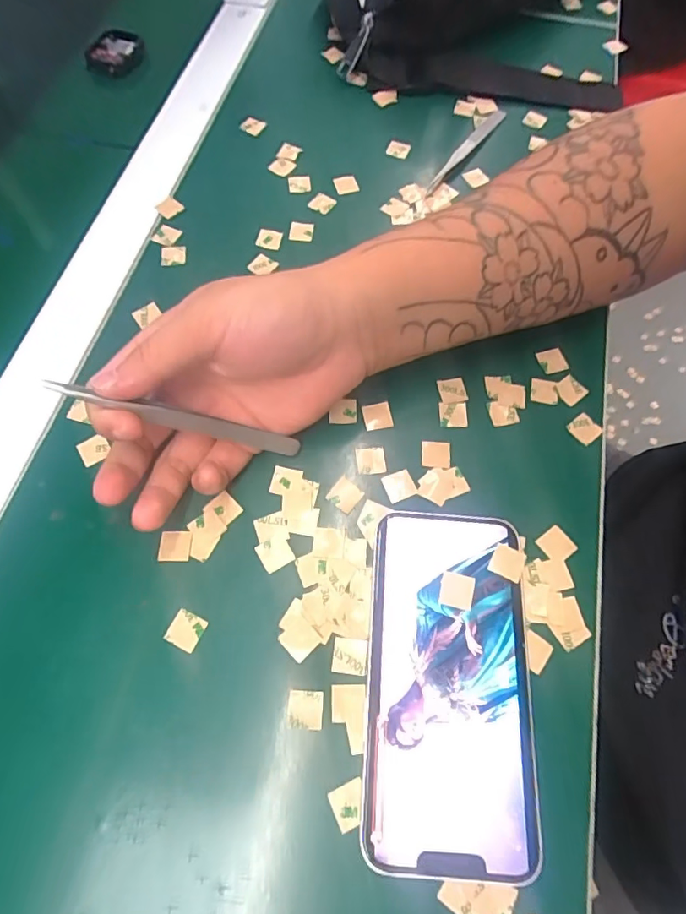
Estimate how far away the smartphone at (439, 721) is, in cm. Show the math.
Edge pixels: (464, 518), (448, 879)
Physical size parallel to the image plane ~ 16.1 cm
Apparent size = sqrt((464 - 448)**2 + (879 - 518)**2) = 361 px
Focal length ~ 510 px
Distance = focal length * physical size / apparent size = 510 * 16.1 / 361 = 22.7 cm
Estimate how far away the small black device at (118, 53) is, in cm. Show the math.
Edge pixels: (85, 53), (144, 53)
Physical size parallel to the image plane ~ 4.8 cm
Apparent size = 144 - 85 = 59 px
Distance = focal length * physical size / apparent size = 510 * 4.8 / 59 = 41.5 cm
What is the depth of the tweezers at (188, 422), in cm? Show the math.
Edge pixels: (44, 386), (299, 451)
Physical size parallel to the image plane ~ 12.3 cm
Apparent size = sqrt((299 - 44)**2 + (451 - 386)**2) = 263 px
Distance = focal length * physical size / apparent size = 510 * 12.3 / 263 = 23.9 cm
